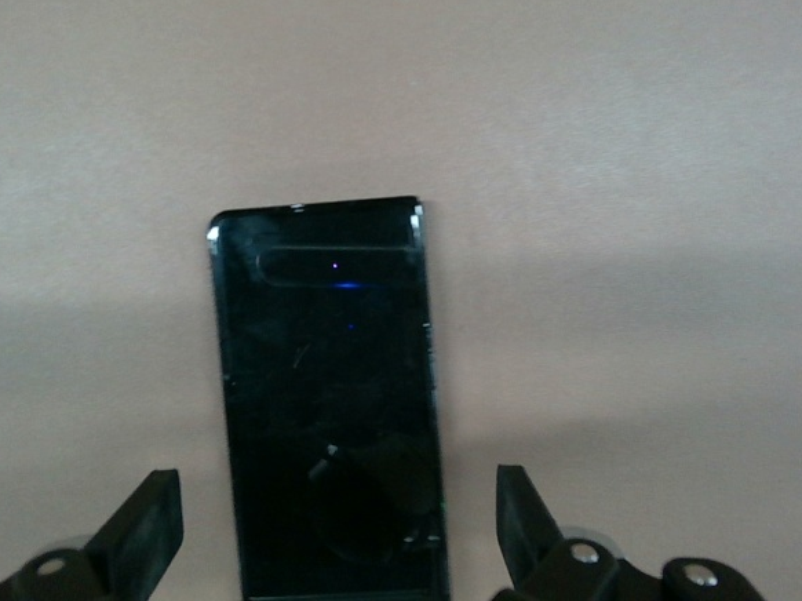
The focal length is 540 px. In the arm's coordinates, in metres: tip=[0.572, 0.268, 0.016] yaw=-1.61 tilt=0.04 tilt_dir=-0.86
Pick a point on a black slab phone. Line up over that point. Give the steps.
Black slab phone: pixel (327, 410)
Going straight down, the gripper lands at: (343, 456)
Offset right in the picture ≈ -0.005 m
Offset up in the picture ≈ 0.016 m
Picture right, in the arm's axes = (cos(yaw), sin(yaw)) = (cos(-1.61), sin(-1.61)) = (-0.039, -0.999)
Picture up, in the arm's axes = (-sin(yaw), cos(yaw)) = (0.999, -0.039)
Move = offset right × picture right + offset up × picture up = -0.005 × (-0.039, -0.999) + 0.016 × (0.999, -0.039) = (0.016, 0.004) m
New position = tip + move = (0.572, 0.268) + (0.016, 0.004) = (0.588, 0.272) m
Distance to move = √(0.016² + 0.004²) = 0.016 m
Already lined up (within 0.02 m)? 0.016 < 0.02, so yes
